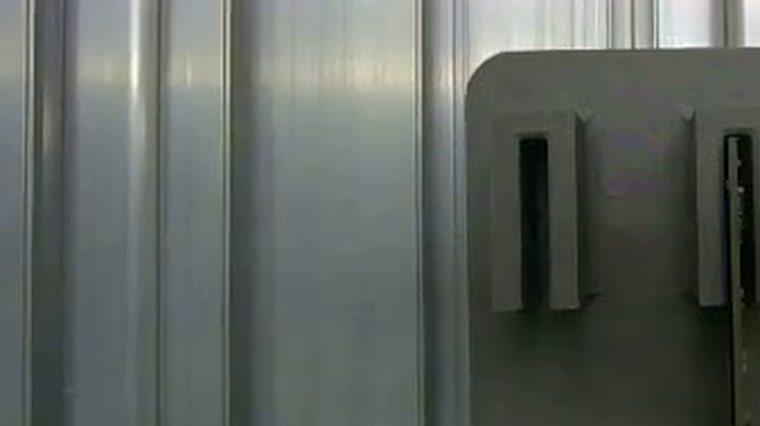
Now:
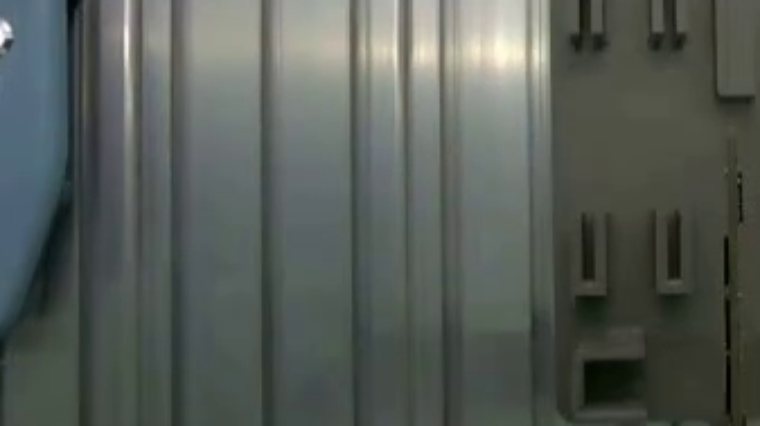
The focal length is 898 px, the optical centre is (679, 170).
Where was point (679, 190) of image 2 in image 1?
out of view
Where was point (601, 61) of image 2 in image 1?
[576, 338]
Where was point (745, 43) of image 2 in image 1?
out of view
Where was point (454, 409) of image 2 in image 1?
out of view
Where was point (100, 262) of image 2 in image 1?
out of view
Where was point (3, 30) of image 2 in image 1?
out of view
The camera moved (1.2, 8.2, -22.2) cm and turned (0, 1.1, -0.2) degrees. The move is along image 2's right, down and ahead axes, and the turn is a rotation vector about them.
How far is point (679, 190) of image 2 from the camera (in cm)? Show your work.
In image 1: out of view, so can't triangulate
Depth by eye ~ 39.9 cm
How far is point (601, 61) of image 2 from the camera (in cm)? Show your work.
In image 1: (576, 338)
Lens distortion: small
Without the rotation = (576, 338) rotated by (0, -1.1, 0.2) degrees = (558, 338)
Disparity in y = 338 - 61 = 277 px
Pixels from centre = 338 - 170 = 168 px
Depth = (focal length * move down - pixels from centre * move ahead) / disparity = (898 * 8.2 - 168 * (-22.2)) / 277 = (7363.6 - (-3729.6)) / 277 = 11093.2 / 277 = 40.0 cm
